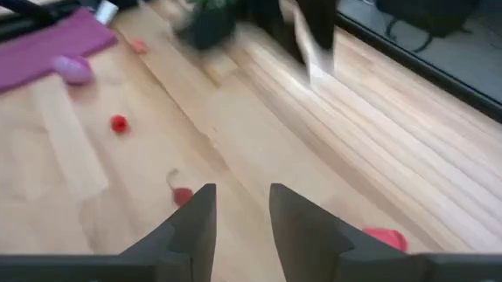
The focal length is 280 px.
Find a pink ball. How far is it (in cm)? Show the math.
Position in the image: (71, 66)
Opposite edges: (73, 56), (73, 84)
Size in the image = 84 - 56 = 28 px
Actual size: about 4.4 cm
Depth = focal length * actual size / size in the image = 280 * 4.4 / 28 = 44.0 cm
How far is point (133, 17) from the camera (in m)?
0.598
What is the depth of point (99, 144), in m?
0.393
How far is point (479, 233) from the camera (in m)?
0.321
